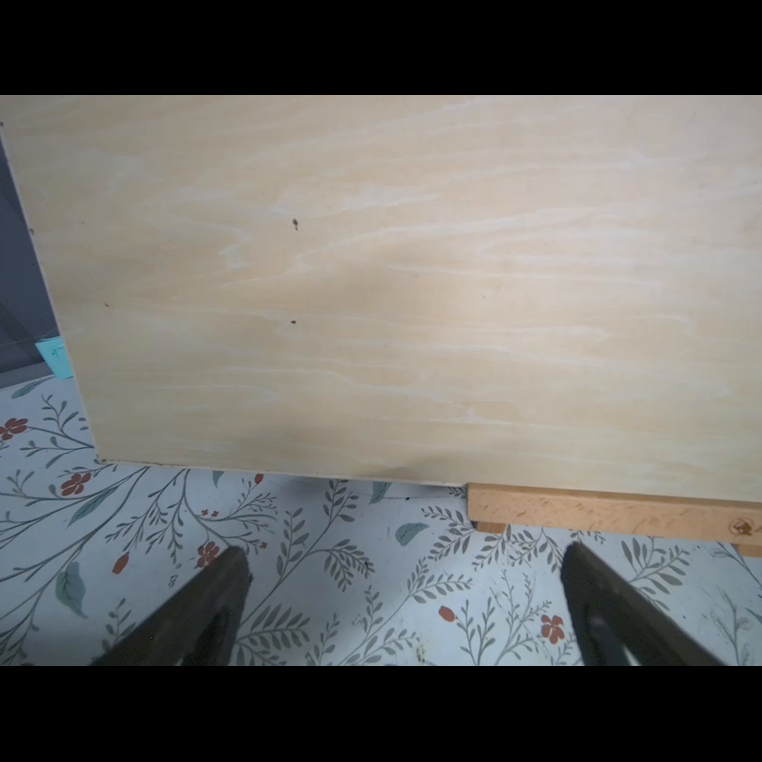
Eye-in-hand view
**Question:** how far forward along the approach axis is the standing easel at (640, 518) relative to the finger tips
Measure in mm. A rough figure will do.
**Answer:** ~58 mm

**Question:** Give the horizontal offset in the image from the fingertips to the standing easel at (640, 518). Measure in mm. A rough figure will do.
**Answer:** right by 126 mm

